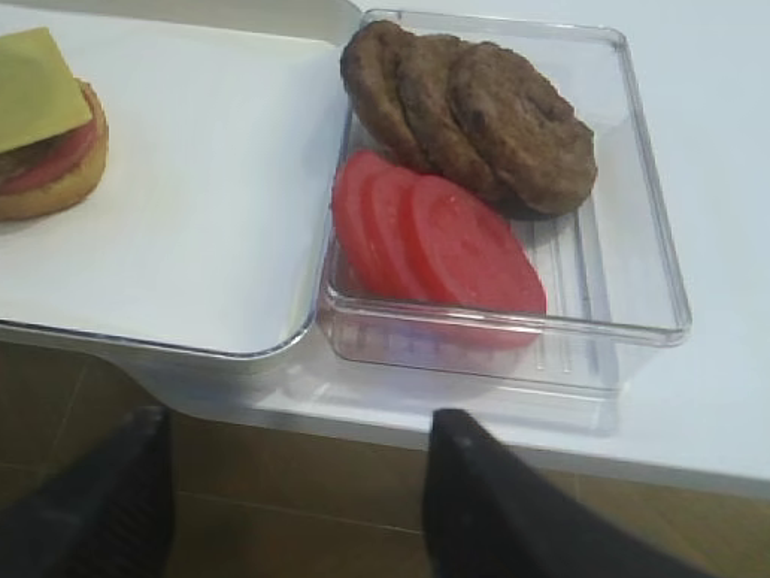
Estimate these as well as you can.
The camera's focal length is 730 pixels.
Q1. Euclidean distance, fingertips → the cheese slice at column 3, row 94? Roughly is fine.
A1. ~28 centimeters.

